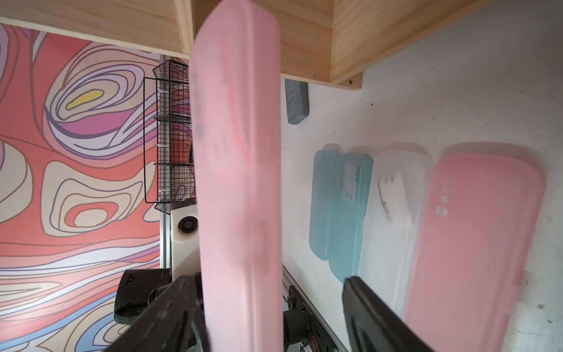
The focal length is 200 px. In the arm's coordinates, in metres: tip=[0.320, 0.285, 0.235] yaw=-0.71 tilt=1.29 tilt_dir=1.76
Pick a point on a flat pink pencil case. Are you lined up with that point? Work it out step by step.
Flat pink pencil case: pixel (474, 243)
Where the gripper would land, going straight down: (512, 258)
Error right in the image ≈ -0.023 m
Error up in the image ≈ 0.008 m
Image right, in the arm's axes = (cos(yaw), sin(yaw)) = (cos(-0.71), sin(-0.71)) = (0.758, -0.652)
Image up, in the arm's axes = (-sin(yaw), cos(yaw)) = (0.652, 0.758)
Move = error right · image right + error up · image up = -0.023 · (0.758, -0.652) + 0.008 · (0.652, 0.758) = (-0.012, 0.021) m
New position = tip + move = (0.320, 0.285) + (-0.012, 0.021) = (0.308, 0.306) m
Length of the move = √((-0.012)² + 0.021²) = 0.024 m
Lined up (within 0.02 m)? 0.024 ≥ 0.02, so no
